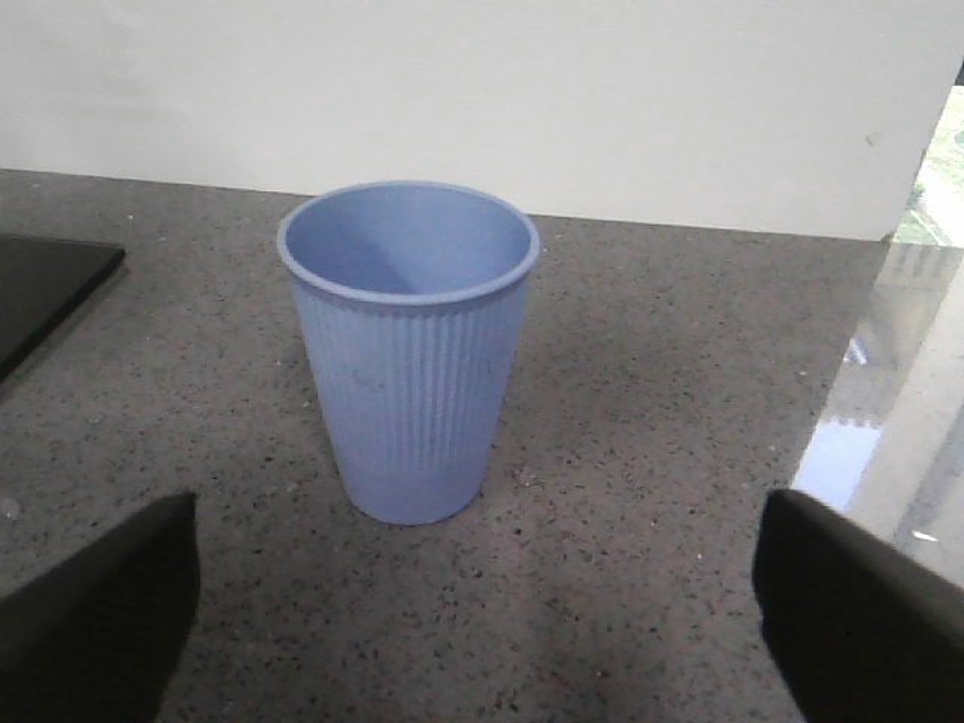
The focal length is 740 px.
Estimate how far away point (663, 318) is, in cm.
40.5
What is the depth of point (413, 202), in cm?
27.1
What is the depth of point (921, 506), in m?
0.300
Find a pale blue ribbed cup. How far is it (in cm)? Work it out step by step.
Pixel: (410, 270)
Endpoints: (392, 181), (475, 493)
Span in pixels = √((475 − 392)² + (493 − 181)²) = 323 px
Actual span ≈ 11.9 cm
Depth = focal length × actual span / span in pixels = 740 × 11.9 / 323 = 27.3 cm
